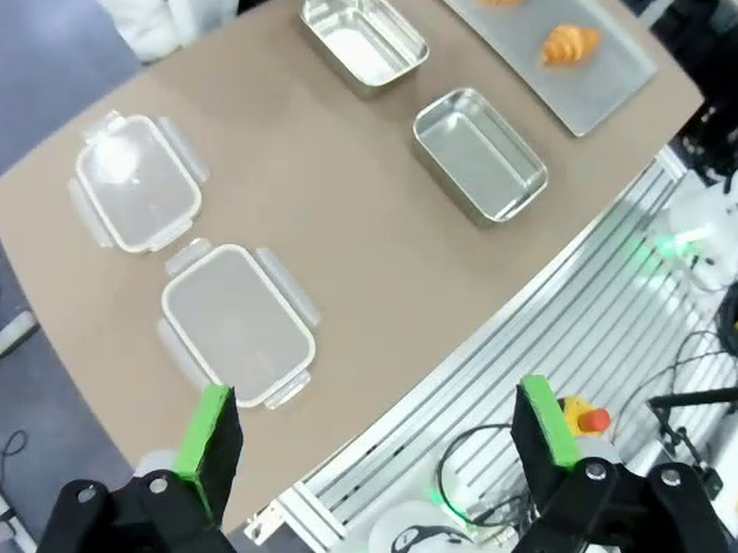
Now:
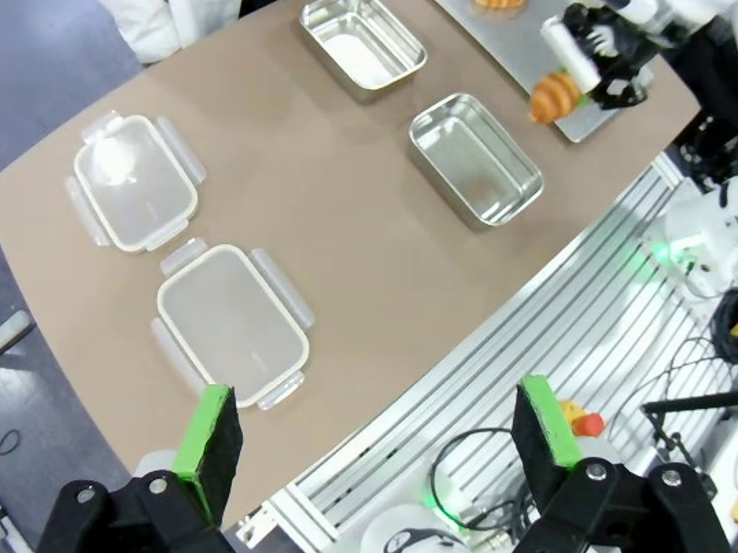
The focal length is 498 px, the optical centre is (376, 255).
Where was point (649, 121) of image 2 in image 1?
[652, 113]
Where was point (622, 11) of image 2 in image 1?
moved
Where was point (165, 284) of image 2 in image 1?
[170, 285]
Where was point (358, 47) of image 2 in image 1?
[360, 42]
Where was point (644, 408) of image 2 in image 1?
[649, 402]
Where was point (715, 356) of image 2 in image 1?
[720, 350]
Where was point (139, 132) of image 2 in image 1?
[141, 132]
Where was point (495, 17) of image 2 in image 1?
[497, 9]
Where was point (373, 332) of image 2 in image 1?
[379, 330]
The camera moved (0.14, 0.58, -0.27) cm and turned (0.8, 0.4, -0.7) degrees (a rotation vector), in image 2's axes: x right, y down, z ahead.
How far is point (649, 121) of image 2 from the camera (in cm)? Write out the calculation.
Match in image 1: (652, 113)
Lens distortion: too large to triangulate
Depth ≈ 81.8 cm
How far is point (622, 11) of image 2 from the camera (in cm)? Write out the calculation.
Match in image 1: it moved, so can't triangulate
Depth ≈ 38.6 cm
